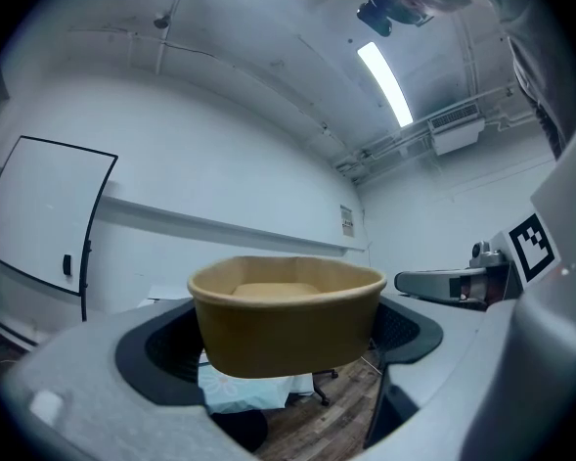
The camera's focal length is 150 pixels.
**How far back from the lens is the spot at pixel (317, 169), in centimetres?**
226.5 cm

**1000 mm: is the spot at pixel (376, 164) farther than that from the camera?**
yes

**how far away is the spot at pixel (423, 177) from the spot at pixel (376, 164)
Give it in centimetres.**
100.1 cm

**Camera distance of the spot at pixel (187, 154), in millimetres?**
1068 mm

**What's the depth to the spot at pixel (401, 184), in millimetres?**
2395 mm

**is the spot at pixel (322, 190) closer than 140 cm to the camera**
no

